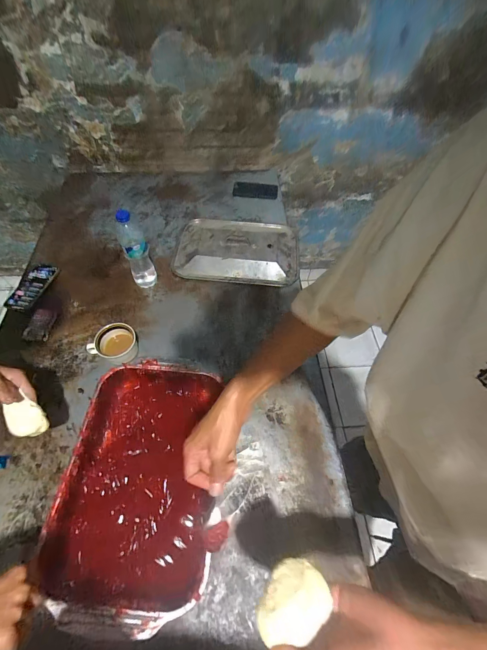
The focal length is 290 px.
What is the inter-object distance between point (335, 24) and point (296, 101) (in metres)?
0.22

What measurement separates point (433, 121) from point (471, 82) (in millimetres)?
134

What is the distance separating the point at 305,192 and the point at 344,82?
41.7 centimetres

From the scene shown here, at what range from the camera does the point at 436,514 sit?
333 mm

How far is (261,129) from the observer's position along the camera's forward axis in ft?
3.55

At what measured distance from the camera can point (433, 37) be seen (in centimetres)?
84.5

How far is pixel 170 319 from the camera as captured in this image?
30.27 inches

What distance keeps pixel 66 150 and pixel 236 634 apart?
149.2 centimetres

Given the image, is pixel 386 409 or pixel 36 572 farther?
pixel 36 572

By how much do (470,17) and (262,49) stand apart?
1.889 feet

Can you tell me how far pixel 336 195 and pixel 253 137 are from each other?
481mm

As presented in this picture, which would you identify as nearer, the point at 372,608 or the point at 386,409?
the point at 372,608

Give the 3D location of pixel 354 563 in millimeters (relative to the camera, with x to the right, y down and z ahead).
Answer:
(196, 422, 521)

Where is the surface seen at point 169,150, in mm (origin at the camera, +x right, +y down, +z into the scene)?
(-282, -665, 1122)

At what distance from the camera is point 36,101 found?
96.6cm

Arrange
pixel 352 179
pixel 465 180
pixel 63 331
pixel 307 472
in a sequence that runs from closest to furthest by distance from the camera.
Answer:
pixel 465 180
pixel 307 472
pixel 63 331
pixel 352 179

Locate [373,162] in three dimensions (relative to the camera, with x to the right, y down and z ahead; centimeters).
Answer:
(53.5, -66.5, 120.8)

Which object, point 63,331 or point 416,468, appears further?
point 63,331

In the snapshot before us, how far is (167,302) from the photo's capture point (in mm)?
796

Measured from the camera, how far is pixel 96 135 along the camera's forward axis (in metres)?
1.08

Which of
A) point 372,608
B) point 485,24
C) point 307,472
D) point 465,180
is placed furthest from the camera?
point 485,24

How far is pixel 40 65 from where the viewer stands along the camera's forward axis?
0.87 meters

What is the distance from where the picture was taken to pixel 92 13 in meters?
0.74
